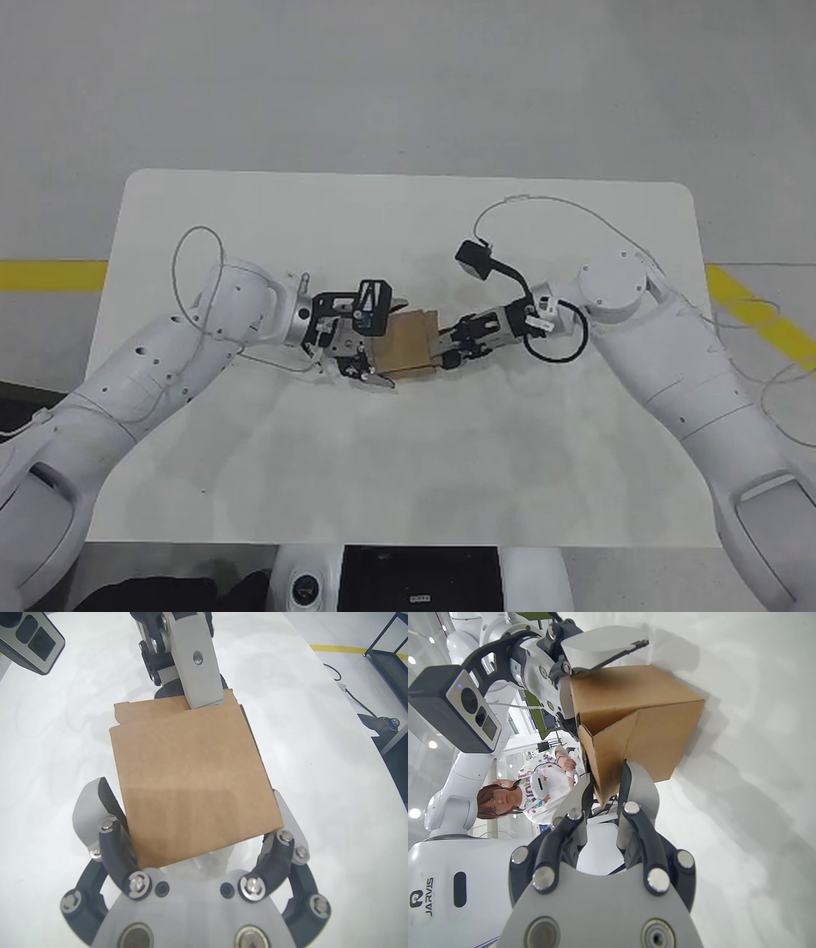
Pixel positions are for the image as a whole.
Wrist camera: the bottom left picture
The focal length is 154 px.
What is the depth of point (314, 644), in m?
1.25
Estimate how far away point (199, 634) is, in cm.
7.3
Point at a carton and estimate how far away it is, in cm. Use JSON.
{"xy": [191, 777], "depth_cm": 8.4}
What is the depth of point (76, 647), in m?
0.26
